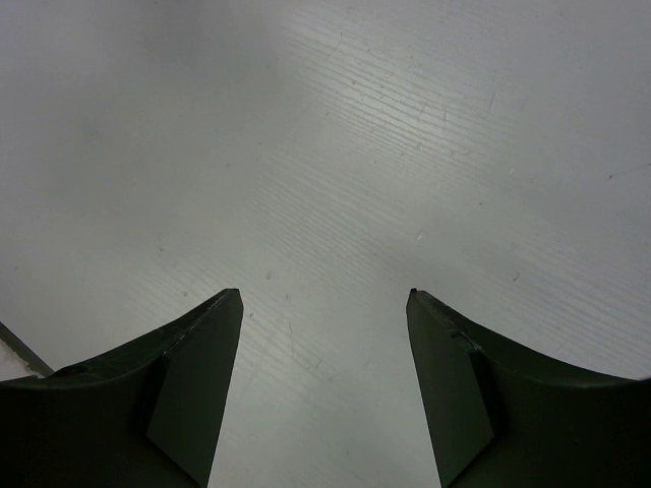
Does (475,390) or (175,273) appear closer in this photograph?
(475,390)

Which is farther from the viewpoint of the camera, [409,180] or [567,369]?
[409,180]

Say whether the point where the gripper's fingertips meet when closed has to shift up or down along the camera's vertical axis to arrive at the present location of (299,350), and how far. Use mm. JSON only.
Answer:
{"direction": "down", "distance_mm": 43}

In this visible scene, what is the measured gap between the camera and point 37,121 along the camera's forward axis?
306 millimetres

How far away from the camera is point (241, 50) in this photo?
260 mm

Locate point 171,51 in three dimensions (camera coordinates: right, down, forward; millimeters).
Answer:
(-104, -132, 275)

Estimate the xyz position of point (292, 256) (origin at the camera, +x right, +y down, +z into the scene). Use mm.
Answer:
(-18, 9, 241)

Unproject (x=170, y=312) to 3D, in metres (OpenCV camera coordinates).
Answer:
(-0.099, 0.046, 0.262)

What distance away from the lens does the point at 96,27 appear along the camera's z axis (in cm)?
29.5

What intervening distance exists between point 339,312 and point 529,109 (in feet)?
0.494

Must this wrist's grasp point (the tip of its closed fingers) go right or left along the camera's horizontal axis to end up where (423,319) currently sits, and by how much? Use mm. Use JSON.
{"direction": "right", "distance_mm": 31}

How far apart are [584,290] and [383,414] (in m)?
0.122

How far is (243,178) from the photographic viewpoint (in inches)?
9.98

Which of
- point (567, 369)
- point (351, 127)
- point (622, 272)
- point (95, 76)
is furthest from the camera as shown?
point (95, 76)

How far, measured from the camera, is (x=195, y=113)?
0.874ft

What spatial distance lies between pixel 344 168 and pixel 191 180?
0.338 feet

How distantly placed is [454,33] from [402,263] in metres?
0.133

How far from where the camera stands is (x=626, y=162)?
0.196 m

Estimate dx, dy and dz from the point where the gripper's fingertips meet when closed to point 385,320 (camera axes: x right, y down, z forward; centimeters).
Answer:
(3.5, 2.3, 7.4)

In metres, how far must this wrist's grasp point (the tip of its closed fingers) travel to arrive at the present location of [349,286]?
0.083

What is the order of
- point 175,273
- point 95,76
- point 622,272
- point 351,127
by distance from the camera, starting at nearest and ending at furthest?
point 622,272 < point 351,127 < point 175,273 < point 95,76

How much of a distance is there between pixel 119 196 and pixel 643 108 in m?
0.314

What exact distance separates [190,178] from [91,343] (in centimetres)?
13.7

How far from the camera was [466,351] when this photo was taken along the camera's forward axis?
85 millimetres

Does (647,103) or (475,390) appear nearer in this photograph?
(475,390)

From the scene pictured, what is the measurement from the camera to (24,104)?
311 millimetres

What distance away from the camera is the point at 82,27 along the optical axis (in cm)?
29.9
